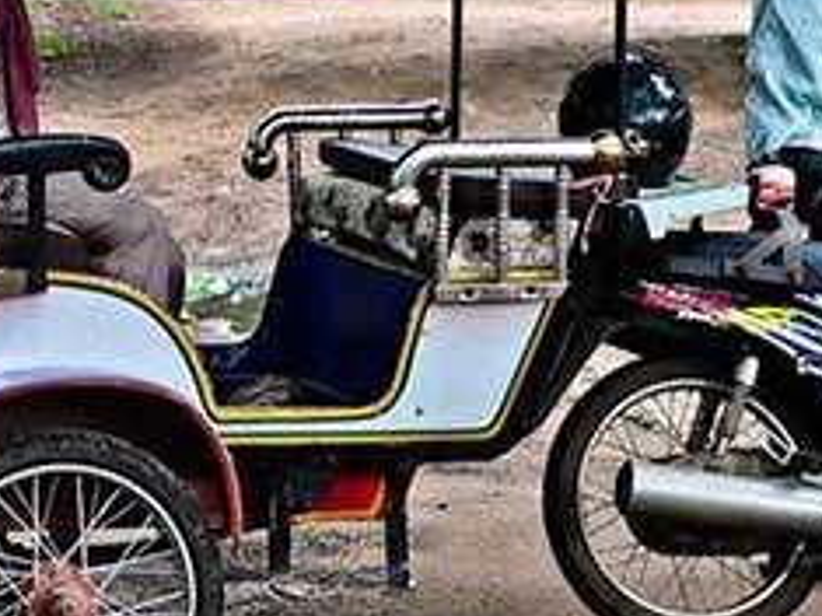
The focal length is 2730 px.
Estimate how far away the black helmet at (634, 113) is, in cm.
611.3
